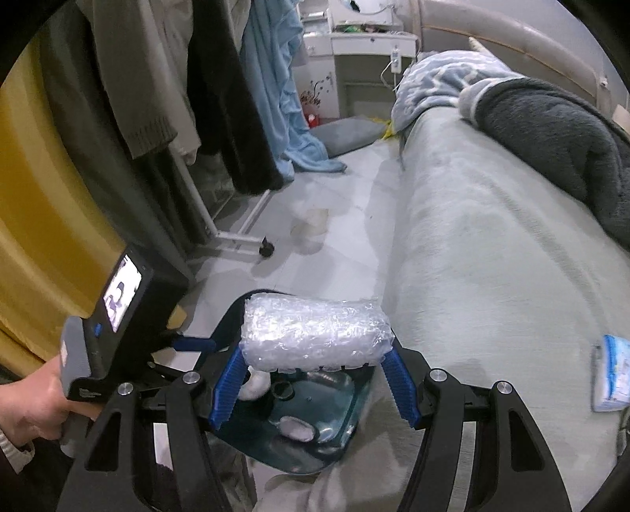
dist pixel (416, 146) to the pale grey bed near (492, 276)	411 millimeters
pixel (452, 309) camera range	155 millimeters
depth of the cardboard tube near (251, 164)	not in this picture
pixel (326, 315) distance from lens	102 millimeters
